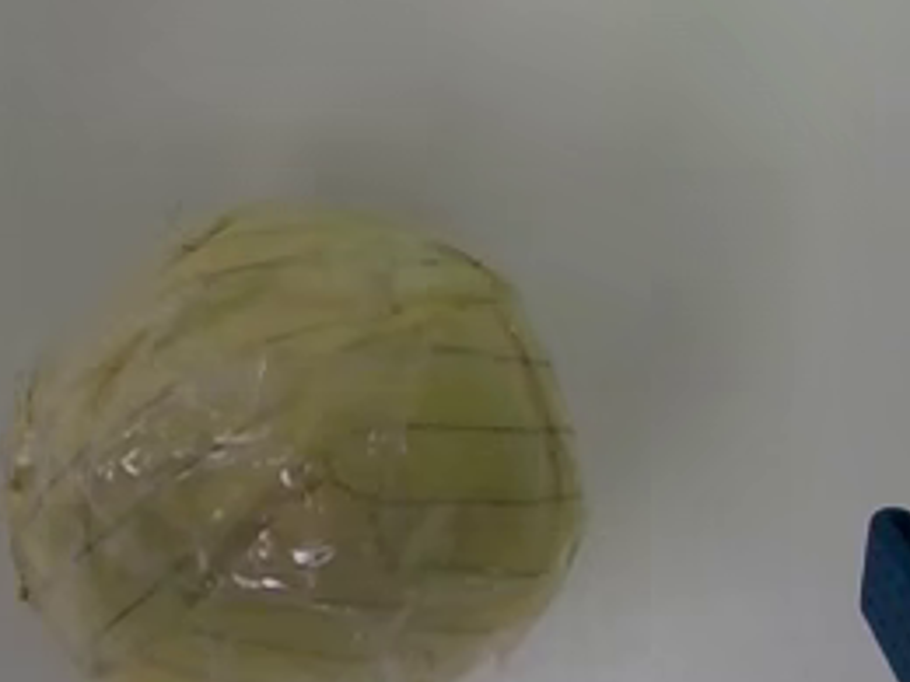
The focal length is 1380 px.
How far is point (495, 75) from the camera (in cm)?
21.7
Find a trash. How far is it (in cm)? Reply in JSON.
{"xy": [295, 473], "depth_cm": 13.9}
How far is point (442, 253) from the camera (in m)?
0.164
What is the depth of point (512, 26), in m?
0.219
